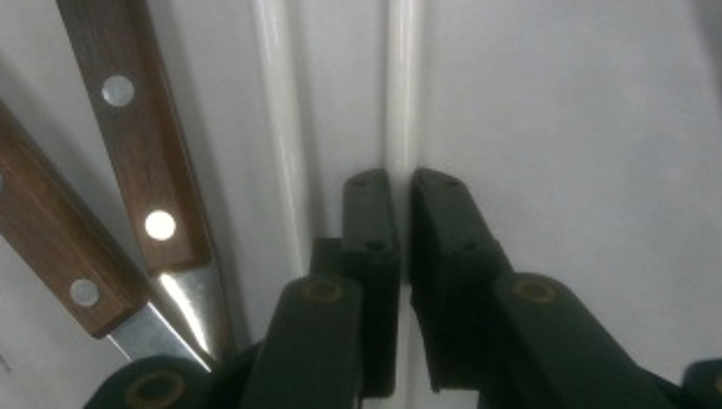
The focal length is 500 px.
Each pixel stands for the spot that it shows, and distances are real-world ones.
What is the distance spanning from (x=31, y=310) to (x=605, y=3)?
14.1cm

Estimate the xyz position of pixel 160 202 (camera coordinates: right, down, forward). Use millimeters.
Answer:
(-39, -1, 98)

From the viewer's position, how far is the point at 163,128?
0.315 ft

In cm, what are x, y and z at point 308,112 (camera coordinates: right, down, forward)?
(-1.1, -2.0, 10.5)

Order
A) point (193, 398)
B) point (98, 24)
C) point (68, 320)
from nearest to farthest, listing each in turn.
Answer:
point (193, 398) < point (98, 24) < point (68, 320)

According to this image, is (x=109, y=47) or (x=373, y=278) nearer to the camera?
(x=373, y=278)

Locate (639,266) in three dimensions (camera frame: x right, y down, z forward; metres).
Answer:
(0.063, 0.014, 0.114)

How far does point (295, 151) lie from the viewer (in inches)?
4.20

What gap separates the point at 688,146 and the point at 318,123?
80mm

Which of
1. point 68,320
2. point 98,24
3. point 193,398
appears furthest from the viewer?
point 68,320

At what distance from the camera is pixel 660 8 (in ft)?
0.335

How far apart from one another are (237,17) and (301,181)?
0.119ft

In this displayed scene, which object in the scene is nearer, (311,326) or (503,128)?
(311,326)

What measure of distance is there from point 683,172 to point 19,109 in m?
0.143

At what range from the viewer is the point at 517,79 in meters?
0.105

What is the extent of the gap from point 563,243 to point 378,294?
59mm

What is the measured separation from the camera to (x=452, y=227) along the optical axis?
0.076 m

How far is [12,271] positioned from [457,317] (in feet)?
0.323

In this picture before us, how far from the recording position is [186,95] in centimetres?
10.4

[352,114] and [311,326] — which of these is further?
[352,114]

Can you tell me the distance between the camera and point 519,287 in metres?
0.069

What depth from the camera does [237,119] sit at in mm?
105

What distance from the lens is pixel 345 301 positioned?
65mm
